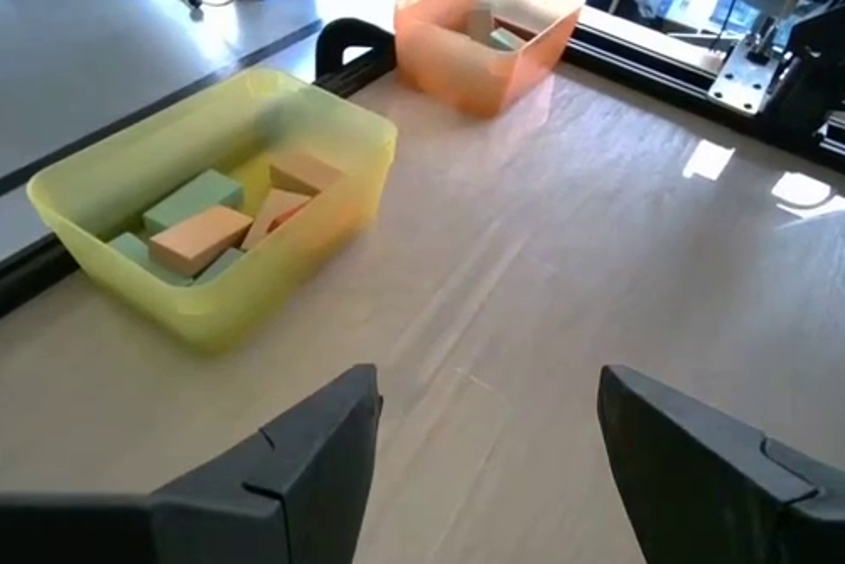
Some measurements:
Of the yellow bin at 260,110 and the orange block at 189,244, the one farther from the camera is the yellow bin.
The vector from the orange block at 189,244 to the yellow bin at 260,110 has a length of 13.4 cm.
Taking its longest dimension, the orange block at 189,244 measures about 6.1 cm.
